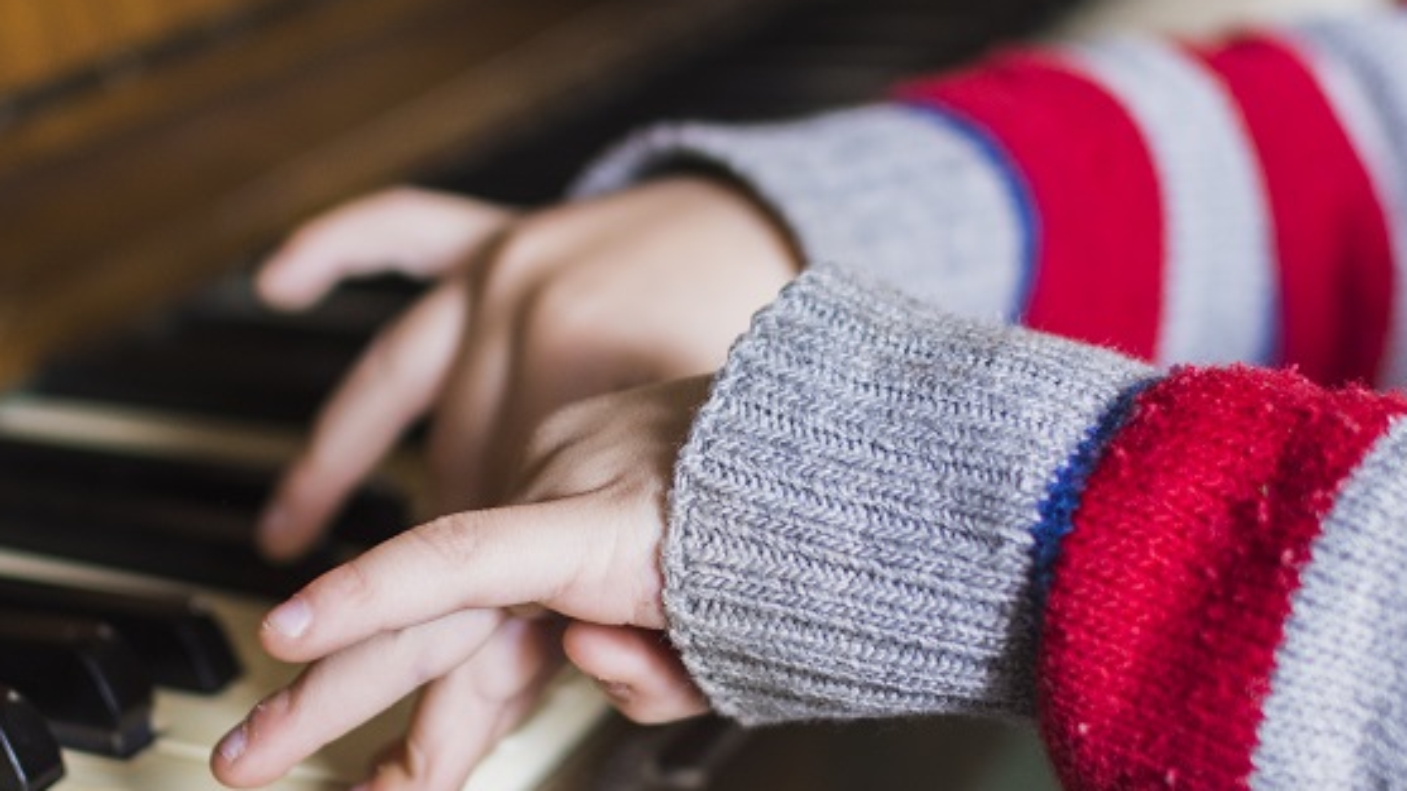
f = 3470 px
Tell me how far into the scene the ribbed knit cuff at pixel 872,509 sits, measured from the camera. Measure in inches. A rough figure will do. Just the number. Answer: 17
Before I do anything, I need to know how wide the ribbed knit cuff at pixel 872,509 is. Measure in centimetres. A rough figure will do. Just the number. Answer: 6
